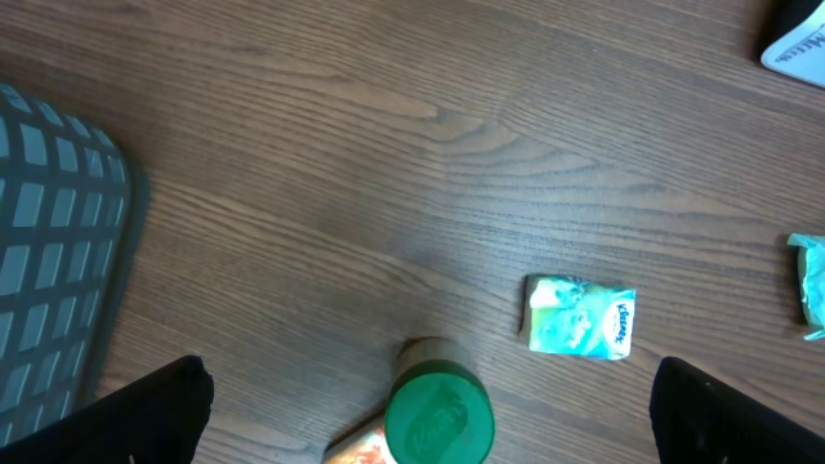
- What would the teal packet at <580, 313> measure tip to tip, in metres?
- Estimated 0.075 meters.
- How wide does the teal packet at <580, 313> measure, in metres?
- 0.053 meters wide.
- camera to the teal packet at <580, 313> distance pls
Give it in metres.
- Depth: 0.294 meters.
